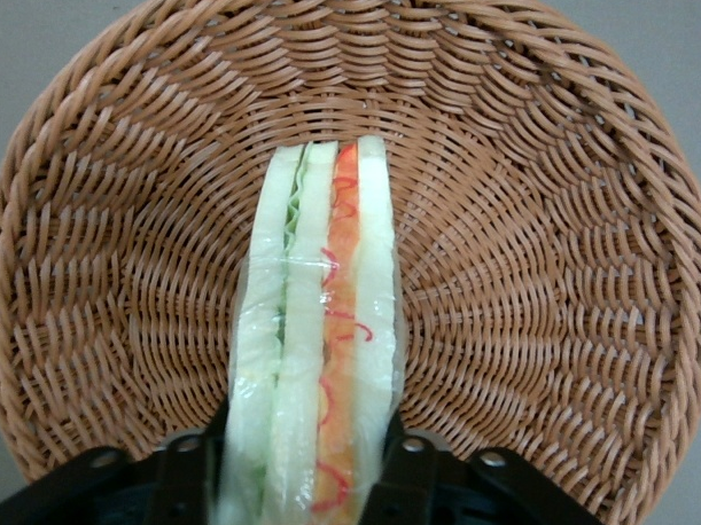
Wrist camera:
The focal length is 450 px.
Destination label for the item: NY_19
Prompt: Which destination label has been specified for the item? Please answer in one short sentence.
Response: The specified destination label is NY_19.

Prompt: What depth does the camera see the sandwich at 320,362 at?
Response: roughly 0.126 m

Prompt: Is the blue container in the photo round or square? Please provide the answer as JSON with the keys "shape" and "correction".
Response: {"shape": "round", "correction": "The container is brown, not blue."}

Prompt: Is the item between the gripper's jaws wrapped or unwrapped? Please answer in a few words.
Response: Wrapped in clear film

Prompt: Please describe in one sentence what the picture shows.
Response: The picture shows a wrapped sandwich between the black jaws of a gripper, above a round brown woven basket on a grey surface.

